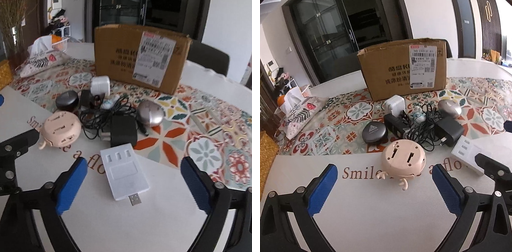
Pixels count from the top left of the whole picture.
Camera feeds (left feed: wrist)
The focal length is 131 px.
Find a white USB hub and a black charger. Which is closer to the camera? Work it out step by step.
White USB hub: pixel (126, 174), depth ≈ 16.2 cm
Black charger: pixel (123, 131), depth ≈ 19.7 cm
Depths: 16.2 < 19.7
Closer to the camera: white USB hub
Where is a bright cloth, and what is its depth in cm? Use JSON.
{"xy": [227, 137], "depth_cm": 24.1}
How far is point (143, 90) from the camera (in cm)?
33.5
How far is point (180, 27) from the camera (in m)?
1.228
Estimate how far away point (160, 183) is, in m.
0.172
